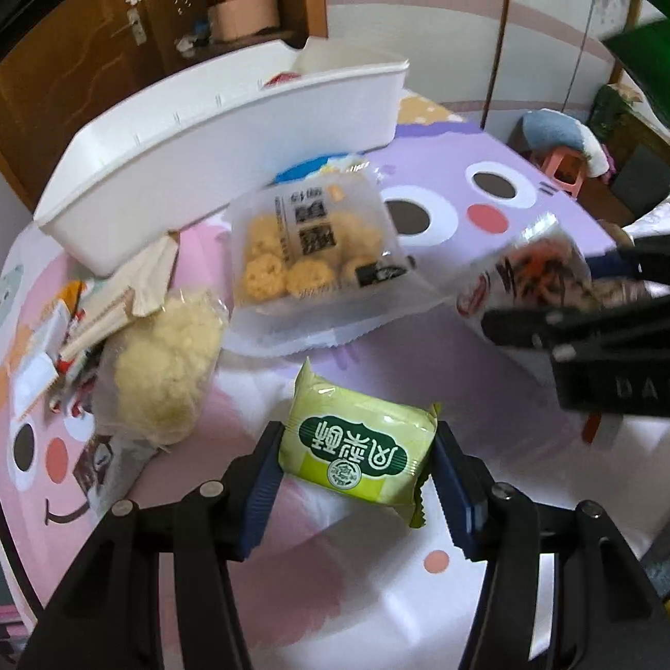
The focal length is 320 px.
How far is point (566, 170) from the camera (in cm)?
114.5
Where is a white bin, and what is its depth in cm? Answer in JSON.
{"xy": [204, 136], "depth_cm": 15.8}
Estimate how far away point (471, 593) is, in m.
0.116
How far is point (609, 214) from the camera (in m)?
1.149
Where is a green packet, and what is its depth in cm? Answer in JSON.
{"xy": [358, 445], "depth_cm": 10.6}
